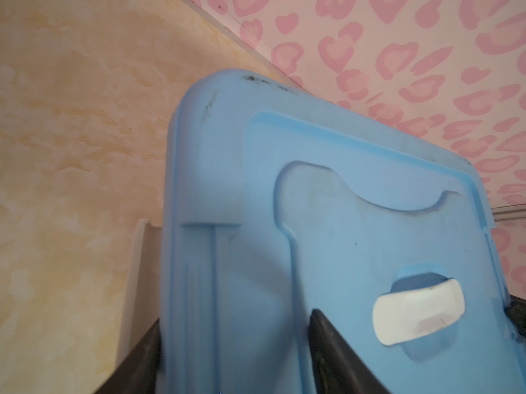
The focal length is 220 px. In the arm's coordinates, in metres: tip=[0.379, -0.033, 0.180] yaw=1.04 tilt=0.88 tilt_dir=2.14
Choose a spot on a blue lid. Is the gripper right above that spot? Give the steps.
Blue lid: at (323, 212)
Spot straight below the gripper: (237, 324)
Gap right in the image ≈ 0.042 m
Gap up in the image ≈ 0.047 m
Image right, in the arm's axes = (cos(yaw), sin(yaw)) = (cos(1.04), sin(1.04)) = (0.506, 0.862)
Image up, in the arm's axes = (-sin(yaw), cos(yaw)) = (-0.862, 0.506)
Move = gap right * image right + gap up * image up = 0.042 * (0.506, 0.862) + 0.047 * (-0.862, 0.506) = (-0.019, 0.060) m
Target = tip + move = (0.379, -0.033) + (-0.019, 0.060) = (0.360, 0.027) m
Distance to move = sqrt((-0.019)^2 + 0.060^2) = 0.063 m
Lined up (within 0.02 m)? 0.063 >= 0.02, so no
